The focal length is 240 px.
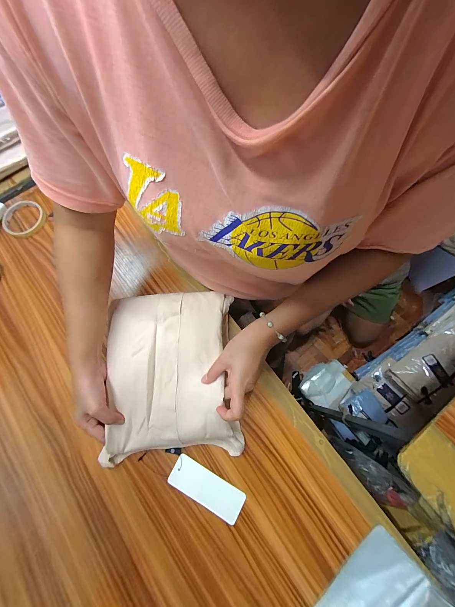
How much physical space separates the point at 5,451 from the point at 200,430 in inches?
13.45

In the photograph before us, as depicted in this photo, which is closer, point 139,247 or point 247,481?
point 247,481

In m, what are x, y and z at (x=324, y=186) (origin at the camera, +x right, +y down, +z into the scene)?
(0.065, -0.078, 0.162)

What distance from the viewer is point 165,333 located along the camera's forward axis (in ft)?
1.33

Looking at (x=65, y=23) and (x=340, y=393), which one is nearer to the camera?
(x=65, y=23)

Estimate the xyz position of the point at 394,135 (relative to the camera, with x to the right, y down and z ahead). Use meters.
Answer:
(0.094, -0.095, 0.138)

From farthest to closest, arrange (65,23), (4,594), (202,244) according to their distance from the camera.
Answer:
(4,594)
(202,244)
(65,23)

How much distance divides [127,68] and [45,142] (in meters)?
0.14

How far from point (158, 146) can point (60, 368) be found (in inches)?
17.23

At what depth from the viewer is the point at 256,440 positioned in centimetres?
40.0

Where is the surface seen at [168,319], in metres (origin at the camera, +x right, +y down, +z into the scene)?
(-0.100, 0.028, 0.413)

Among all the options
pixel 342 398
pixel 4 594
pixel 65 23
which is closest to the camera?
pixel 65 23

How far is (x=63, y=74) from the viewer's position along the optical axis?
16.9 centimetres

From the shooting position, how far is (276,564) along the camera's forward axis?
1.152 ft

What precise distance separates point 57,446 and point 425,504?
59.2 cm

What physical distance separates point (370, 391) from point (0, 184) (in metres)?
1.37

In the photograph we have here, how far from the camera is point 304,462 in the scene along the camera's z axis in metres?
0.39

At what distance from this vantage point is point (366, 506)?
1.196 ft

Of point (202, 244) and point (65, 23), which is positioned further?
point (202, 244)

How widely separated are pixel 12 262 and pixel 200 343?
18.03 inches

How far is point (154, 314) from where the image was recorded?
0.42m

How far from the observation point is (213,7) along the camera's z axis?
125 mm

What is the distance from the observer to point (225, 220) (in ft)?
0.71
